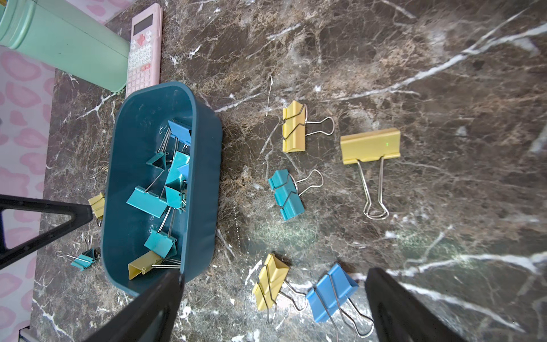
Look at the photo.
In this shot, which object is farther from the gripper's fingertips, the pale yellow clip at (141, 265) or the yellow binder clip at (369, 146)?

the pale yellow clip

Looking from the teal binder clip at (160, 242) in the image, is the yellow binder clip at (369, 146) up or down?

up

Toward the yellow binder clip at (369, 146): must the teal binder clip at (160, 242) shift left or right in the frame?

right

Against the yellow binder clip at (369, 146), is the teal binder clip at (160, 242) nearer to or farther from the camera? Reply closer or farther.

farther

